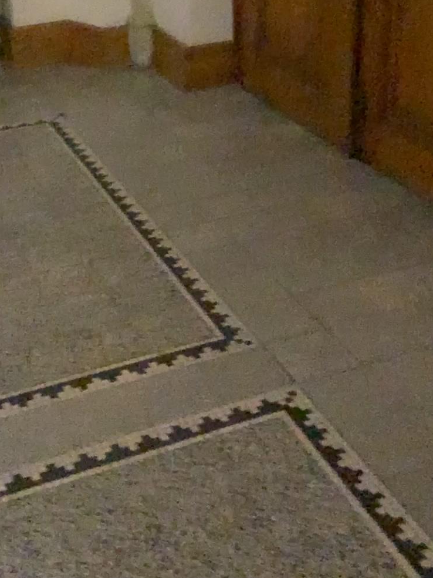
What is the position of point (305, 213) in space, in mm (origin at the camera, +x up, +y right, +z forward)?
(271, 322, 3392)

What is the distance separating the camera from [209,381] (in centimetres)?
254

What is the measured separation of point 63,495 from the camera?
2.16m

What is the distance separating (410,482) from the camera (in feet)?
7.14

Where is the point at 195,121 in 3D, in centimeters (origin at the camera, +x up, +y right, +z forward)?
(78, -10, 430)

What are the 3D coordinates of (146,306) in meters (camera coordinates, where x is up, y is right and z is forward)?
(-0.05, -0.21, 2.87)

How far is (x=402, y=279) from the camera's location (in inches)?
117

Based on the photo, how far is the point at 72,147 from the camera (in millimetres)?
4003

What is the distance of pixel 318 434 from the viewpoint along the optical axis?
2329 millimetres

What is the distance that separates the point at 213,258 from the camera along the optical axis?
3113 mm

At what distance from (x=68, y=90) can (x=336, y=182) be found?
5.71ft

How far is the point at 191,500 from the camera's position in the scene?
215cm

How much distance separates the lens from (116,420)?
2.40 metres
